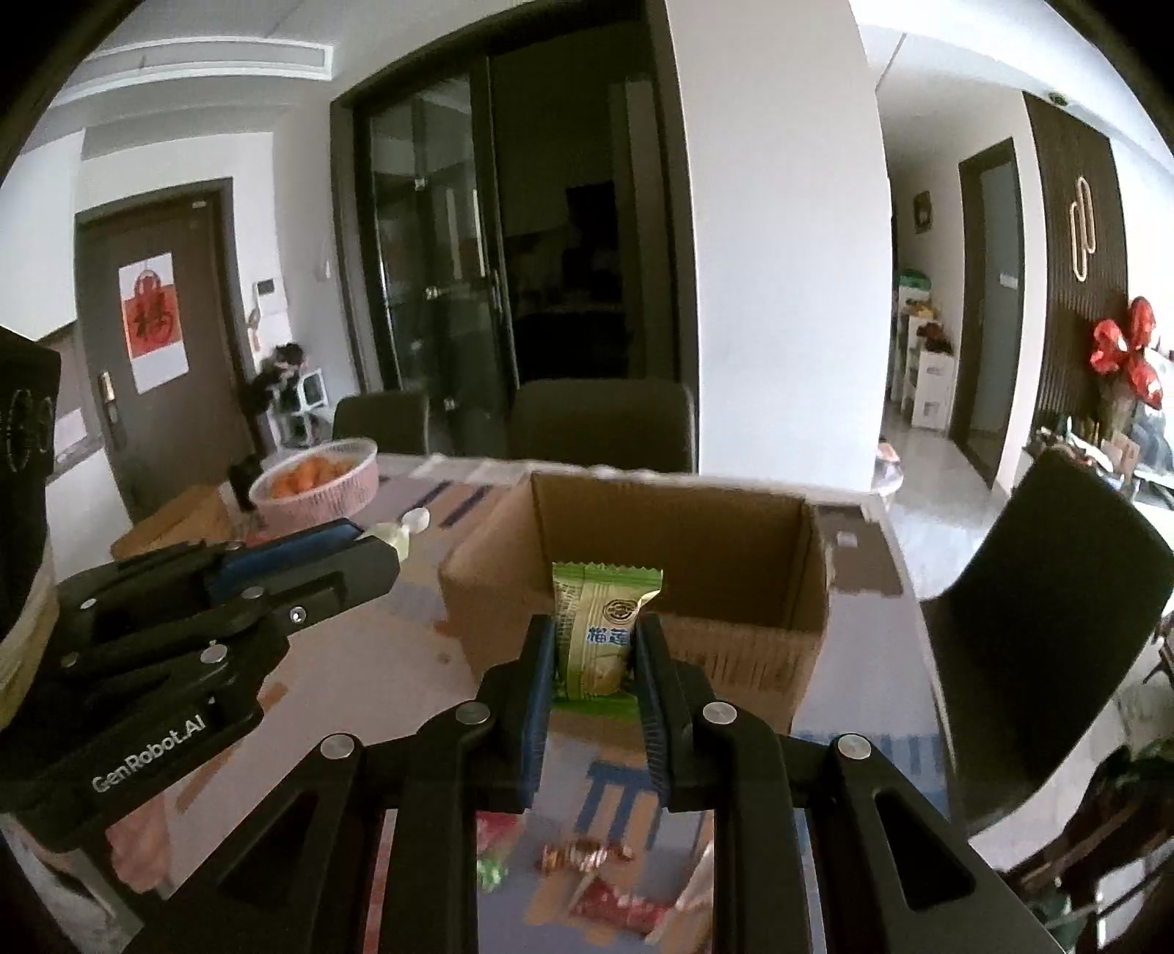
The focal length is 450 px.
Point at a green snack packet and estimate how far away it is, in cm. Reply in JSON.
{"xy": [596, 597], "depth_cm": 11.7}
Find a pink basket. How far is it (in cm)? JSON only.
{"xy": [340, 498], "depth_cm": 65.3}
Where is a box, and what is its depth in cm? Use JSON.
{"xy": [739, 604], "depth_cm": 37.4}
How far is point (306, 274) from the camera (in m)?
1.73
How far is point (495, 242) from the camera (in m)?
1.48
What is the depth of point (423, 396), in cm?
93.4
